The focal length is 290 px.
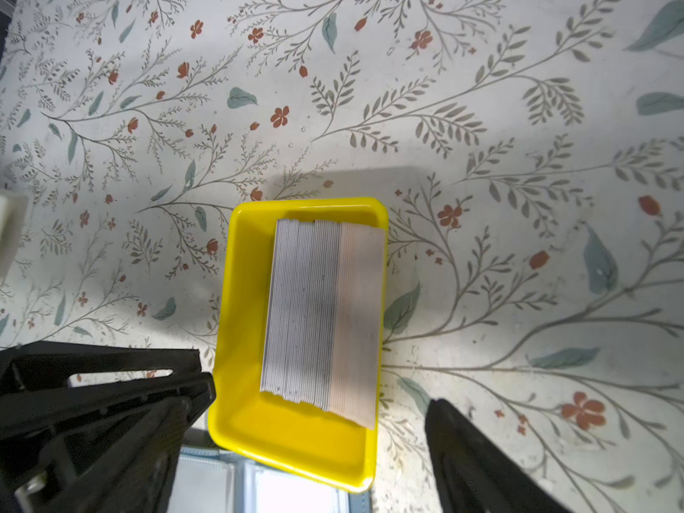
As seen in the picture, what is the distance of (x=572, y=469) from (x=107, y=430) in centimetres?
20.7

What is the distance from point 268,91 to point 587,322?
0.806 feet

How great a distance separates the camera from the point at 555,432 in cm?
15.4

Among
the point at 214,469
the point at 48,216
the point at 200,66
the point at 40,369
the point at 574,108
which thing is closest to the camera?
the point at 40,369

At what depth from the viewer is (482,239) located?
0.172 m

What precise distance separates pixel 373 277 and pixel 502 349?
0.082 meters

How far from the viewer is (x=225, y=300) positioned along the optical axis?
0.166 m

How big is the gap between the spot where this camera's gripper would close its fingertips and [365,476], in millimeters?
62

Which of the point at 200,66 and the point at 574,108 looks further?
the point at 200,66

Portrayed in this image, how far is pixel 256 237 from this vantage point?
180 mm

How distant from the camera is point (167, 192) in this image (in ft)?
0.795

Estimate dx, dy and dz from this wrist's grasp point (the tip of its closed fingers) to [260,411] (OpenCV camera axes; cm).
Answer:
(-3.9, 3.9, 7.6)

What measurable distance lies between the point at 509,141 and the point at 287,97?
0.155 meters

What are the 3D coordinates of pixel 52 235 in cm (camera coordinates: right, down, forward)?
(-32.2, -2.2, 28.1)

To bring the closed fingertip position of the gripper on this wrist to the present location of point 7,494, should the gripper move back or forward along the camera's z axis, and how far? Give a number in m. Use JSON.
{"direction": "back", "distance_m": 0.019}

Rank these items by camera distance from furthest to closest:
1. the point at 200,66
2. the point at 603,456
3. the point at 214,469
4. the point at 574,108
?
the point at 200,66
the point at 214,469
the point at 574,108
the point at 603,456

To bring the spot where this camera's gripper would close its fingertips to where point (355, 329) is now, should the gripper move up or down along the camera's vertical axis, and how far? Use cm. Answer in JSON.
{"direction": "up", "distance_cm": 1.8}

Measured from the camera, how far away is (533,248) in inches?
6.51

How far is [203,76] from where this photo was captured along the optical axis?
0.247 m

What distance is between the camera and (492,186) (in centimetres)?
17.4

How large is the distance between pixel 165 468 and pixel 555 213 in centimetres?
20.2

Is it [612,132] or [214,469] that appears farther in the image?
[214,469]

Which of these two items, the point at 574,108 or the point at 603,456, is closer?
the point at 603,456

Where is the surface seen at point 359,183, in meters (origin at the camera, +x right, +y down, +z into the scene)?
(0.010, -0.046, 0.195)

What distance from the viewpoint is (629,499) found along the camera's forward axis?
0.144 m

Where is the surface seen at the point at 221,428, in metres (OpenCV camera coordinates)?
(-0.069, 0.091, 0.157)

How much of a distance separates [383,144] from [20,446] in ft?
0.708
